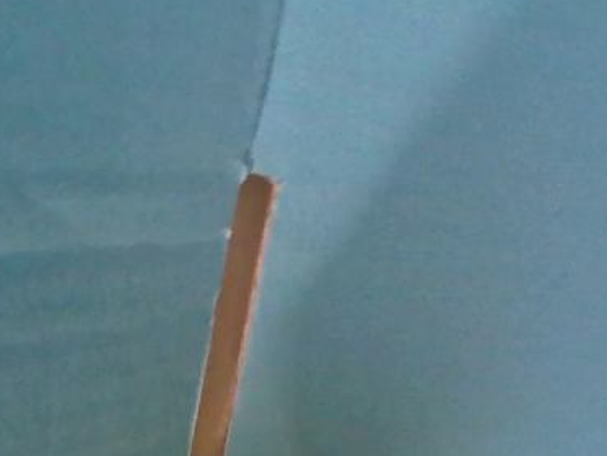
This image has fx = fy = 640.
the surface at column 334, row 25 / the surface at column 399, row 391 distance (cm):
5
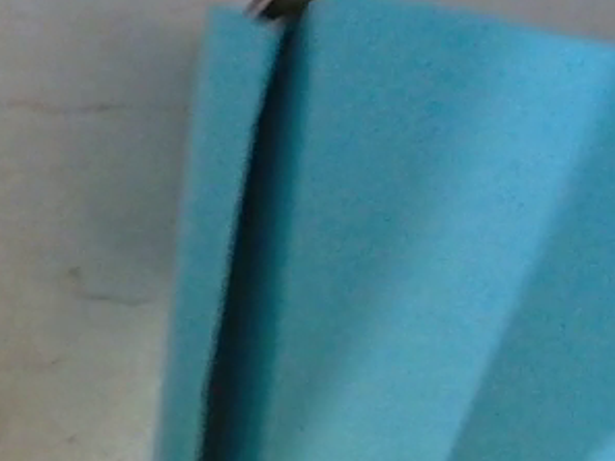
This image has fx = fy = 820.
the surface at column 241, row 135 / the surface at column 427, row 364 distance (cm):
4
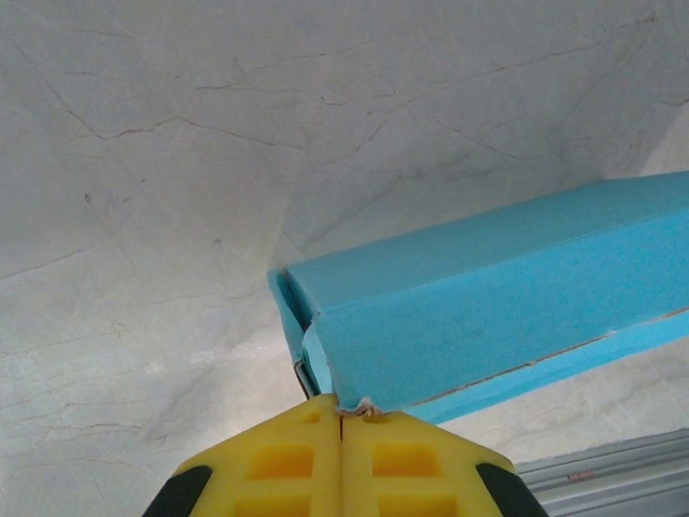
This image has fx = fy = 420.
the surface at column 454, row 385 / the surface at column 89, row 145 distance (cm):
18
